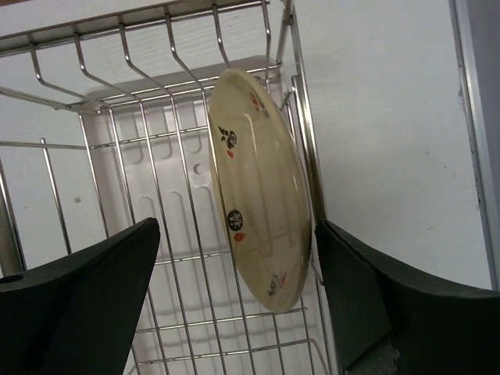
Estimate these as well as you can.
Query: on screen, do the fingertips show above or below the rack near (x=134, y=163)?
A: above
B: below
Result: B
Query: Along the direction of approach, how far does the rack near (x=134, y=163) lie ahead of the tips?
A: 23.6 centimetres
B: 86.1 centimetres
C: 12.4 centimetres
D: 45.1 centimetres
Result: C
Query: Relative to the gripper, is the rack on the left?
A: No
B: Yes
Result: B
